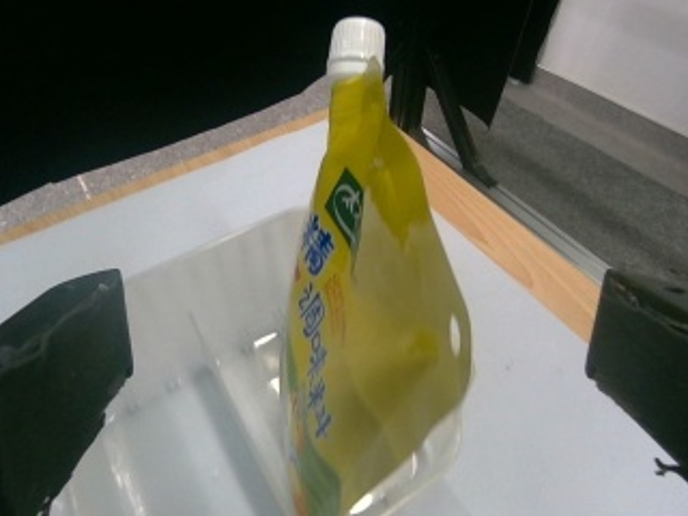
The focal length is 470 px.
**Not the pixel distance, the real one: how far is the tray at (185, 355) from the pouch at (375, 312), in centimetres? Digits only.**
18.0

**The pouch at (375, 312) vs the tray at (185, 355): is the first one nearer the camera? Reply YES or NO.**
YES

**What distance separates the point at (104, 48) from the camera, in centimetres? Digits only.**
100.4

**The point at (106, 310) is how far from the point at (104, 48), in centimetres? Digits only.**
115.5

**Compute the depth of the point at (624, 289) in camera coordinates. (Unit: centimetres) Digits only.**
8.1

